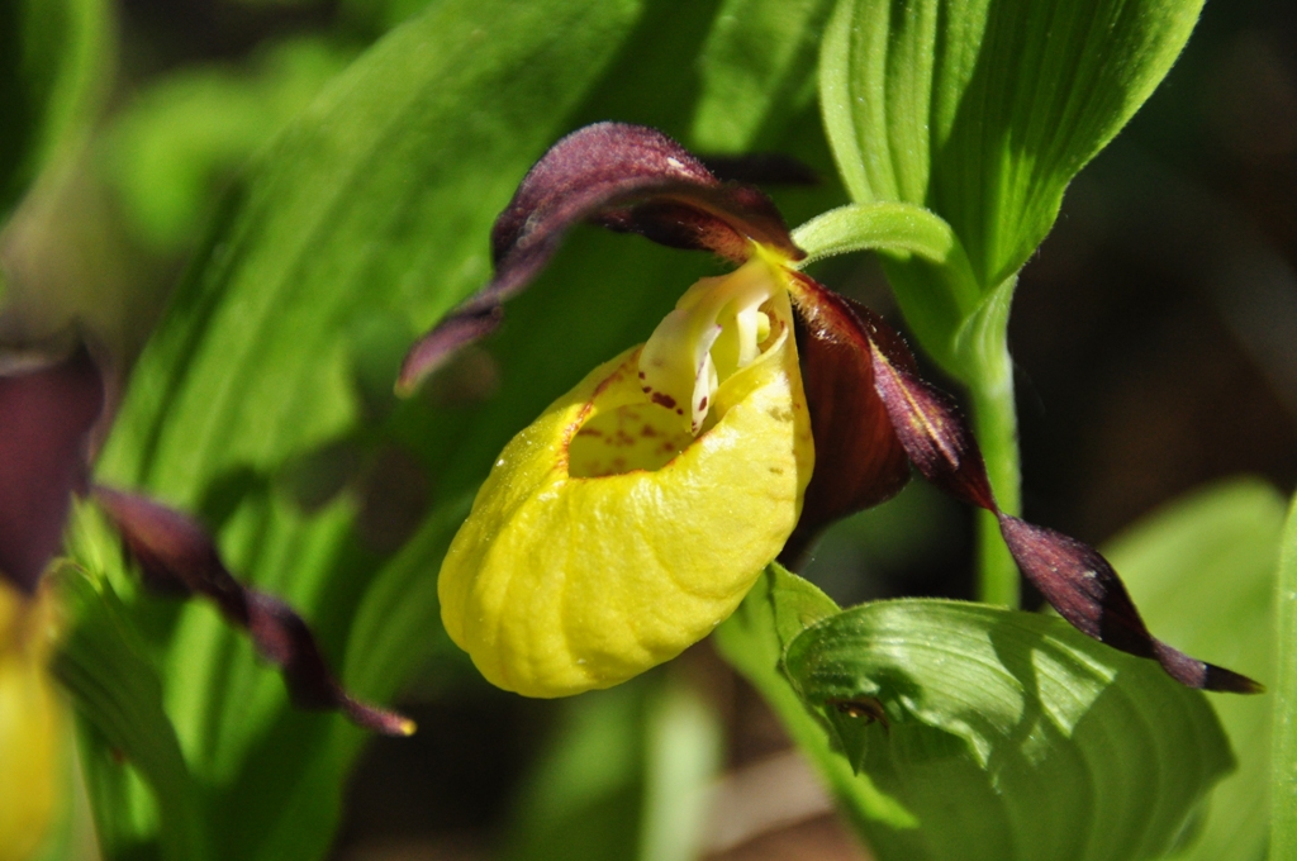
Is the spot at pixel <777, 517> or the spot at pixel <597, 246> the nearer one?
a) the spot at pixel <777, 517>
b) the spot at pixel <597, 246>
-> a
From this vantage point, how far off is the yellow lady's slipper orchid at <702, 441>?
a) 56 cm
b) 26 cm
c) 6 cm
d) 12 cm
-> d
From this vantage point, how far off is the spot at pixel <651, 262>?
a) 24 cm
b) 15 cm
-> b
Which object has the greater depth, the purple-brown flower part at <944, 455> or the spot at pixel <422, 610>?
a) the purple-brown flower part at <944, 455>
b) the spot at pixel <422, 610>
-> b
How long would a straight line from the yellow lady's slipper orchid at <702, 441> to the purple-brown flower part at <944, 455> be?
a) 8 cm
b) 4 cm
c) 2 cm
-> c
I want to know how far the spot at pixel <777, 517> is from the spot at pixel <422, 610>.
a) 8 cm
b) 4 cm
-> b
